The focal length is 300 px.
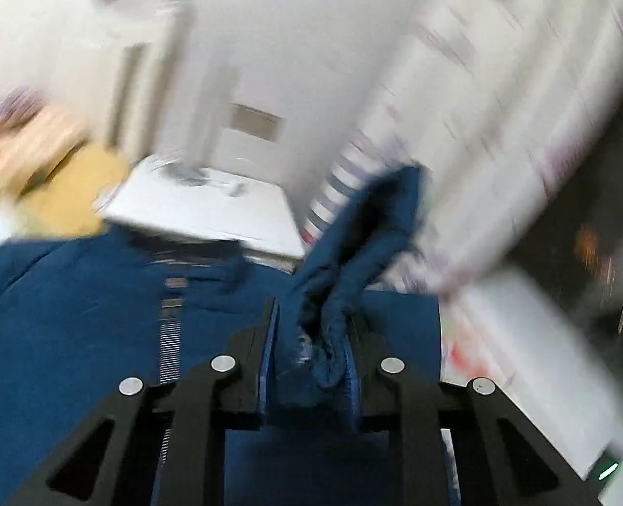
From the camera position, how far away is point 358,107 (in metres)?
1.008

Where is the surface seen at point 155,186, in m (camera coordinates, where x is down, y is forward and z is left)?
(-0.188, 0.769, 0.448)

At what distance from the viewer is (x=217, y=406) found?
0.219 feet

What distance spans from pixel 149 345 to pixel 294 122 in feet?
3.074

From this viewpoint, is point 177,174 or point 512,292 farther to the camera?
point 177,174

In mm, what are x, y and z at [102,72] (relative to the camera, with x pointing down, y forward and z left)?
(-562, 655, 663)

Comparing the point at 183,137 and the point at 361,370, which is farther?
the point at 183,137

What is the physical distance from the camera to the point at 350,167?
0.847 meters

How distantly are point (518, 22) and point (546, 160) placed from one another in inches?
16.34

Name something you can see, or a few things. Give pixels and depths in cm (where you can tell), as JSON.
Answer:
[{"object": "zipper", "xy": [170, 341], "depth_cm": 24.9}, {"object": "bunched sleeve", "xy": [365, 243]}, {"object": "blue puffer jacket", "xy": [32, 341]}]

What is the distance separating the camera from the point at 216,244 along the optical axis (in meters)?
0.407

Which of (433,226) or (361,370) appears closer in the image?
(361,370)

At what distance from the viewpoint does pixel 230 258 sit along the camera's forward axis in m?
0.360

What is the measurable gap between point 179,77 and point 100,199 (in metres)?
0.477

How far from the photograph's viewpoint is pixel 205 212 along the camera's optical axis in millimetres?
775

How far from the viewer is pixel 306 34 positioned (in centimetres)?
80.2

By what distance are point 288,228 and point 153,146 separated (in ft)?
1.862

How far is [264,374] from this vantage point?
0.258 ft
